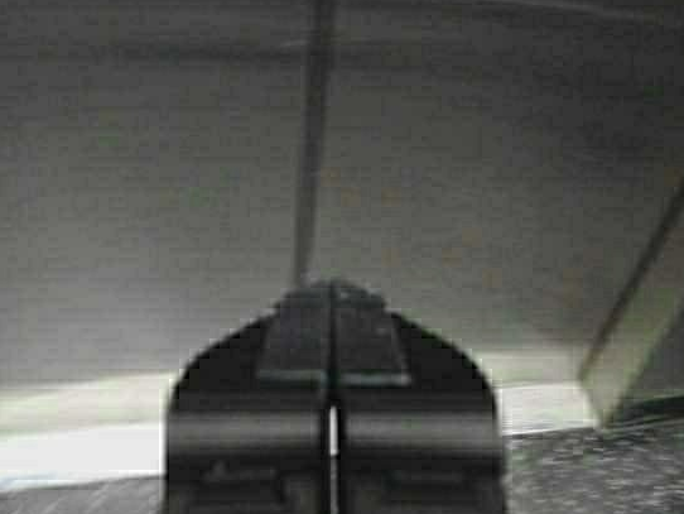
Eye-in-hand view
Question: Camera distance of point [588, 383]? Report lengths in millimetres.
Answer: 1416 millimetres

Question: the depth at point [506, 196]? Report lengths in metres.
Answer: 1.070 metres

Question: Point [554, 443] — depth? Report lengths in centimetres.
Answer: 136.3 centimetres

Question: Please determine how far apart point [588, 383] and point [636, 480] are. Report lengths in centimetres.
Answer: 17.4 centimetres

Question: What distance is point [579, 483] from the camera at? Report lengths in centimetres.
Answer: 131.8 centimetres

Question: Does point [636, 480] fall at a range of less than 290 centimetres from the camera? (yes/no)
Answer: yes

